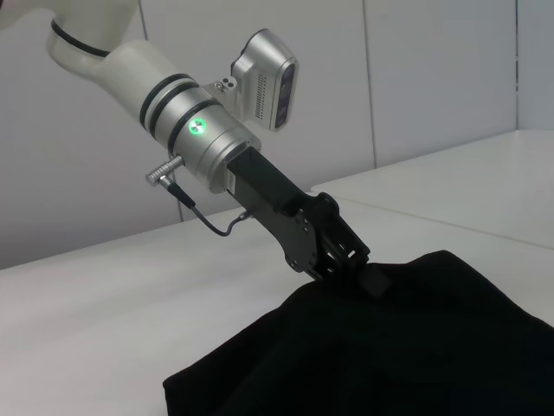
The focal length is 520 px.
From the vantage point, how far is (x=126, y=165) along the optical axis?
831 mm

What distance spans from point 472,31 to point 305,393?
3.159ft

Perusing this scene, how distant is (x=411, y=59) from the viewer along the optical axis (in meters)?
1.028

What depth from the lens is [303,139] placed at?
0.958m

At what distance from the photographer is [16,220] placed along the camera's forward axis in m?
0.775

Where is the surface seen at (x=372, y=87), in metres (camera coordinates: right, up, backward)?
(0.172, 0.233, -1.002)

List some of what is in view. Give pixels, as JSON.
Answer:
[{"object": "cloth", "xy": [416, 347]}]

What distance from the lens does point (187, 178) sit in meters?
0.878

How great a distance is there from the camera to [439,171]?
0.948 meters

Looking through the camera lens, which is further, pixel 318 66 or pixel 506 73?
pixel 506 73

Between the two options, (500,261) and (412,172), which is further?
(412,172)

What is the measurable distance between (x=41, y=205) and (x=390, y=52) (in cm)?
67.0

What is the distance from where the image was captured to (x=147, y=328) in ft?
1.580

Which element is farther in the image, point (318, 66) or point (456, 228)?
point (318, 66)

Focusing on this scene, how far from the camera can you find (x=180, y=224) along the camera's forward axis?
82.5cm

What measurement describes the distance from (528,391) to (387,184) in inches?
24.01

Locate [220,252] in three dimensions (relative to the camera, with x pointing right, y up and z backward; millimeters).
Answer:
(-79, -55, -665)

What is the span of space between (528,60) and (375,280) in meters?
0.966
